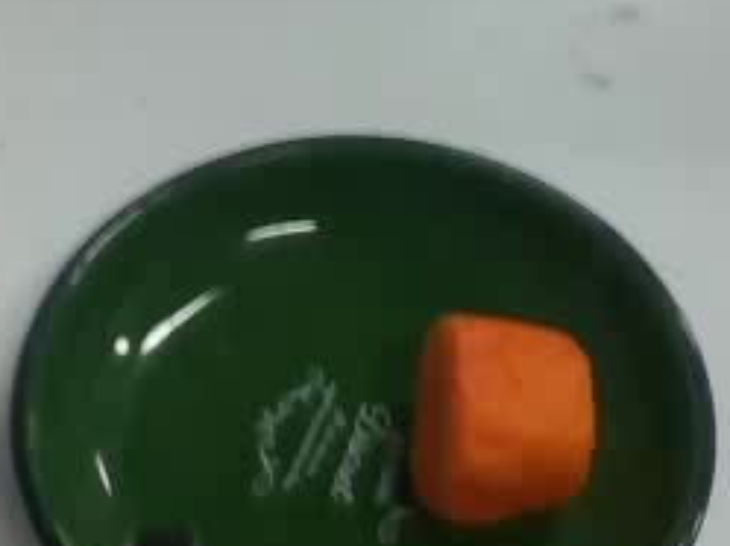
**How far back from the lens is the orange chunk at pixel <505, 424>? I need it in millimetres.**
530 mm

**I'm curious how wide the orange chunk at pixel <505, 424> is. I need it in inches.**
2 in

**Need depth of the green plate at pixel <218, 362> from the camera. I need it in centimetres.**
60 cm

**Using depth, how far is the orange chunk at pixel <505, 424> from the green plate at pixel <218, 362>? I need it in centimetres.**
12 cm

